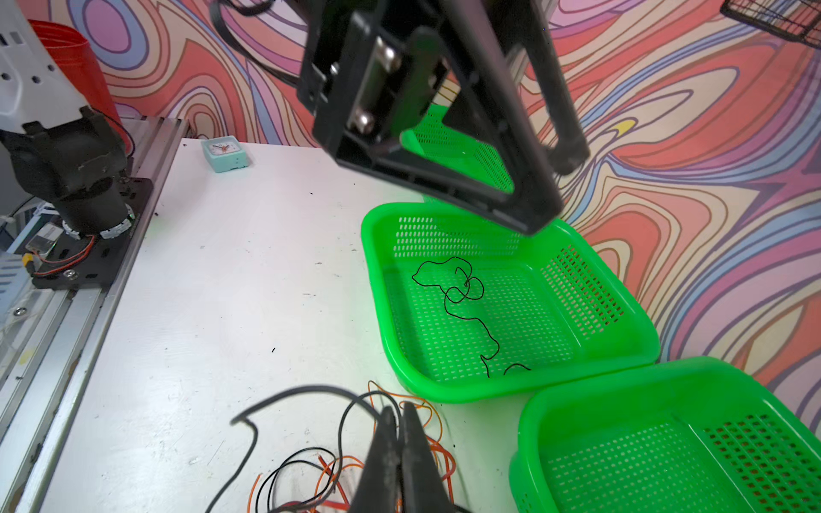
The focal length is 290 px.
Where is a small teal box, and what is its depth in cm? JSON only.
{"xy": [226, 155], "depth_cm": 52.0}
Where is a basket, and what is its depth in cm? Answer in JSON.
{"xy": [571, 328], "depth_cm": 46.1}
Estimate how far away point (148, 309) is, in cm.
34.3
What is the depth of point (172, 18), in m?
0.498
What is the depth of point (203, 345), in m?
0.332
